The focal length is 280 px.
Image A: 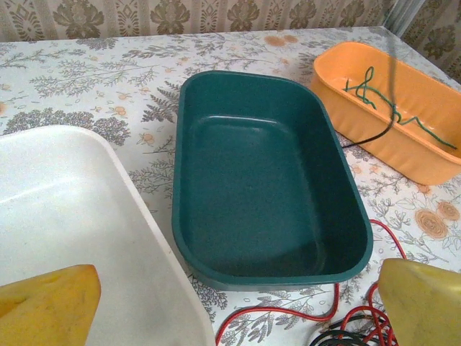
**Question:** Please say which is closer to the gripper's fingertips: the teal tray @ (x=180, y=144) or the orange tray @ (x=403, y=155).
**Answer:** The teal tray.

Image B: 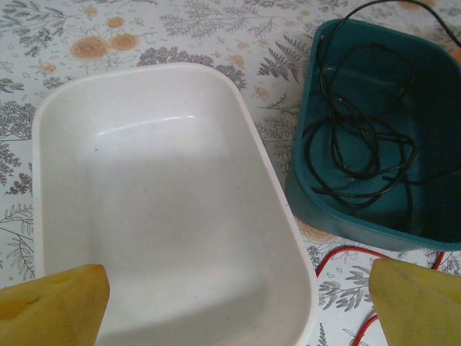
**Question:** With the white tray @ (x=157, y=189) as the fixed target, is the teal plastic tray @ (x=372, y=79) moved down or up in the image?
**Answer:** Down.

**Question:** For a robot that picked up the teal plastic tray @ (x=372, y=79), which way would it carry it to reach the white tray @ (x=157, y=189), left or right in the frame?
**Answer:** Left.

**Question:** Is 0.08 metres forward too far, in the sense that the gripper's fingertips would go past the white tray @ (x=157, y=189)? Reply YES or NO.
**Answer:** NO.

